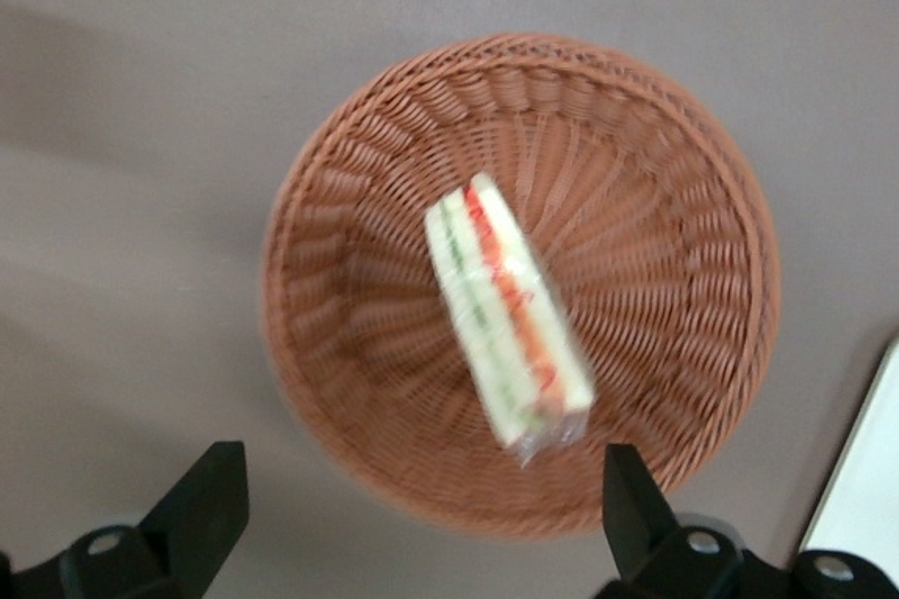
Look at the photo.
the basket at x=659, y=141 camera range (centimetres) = 34
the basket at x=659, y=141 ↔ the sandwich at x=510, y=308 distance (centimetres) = 13
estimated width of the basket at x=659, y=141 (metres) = 0.29
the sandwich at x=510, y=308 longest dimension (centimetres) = 15
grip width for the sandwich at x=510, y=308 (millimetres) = 52
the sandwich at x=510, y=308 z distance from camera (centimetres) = 30
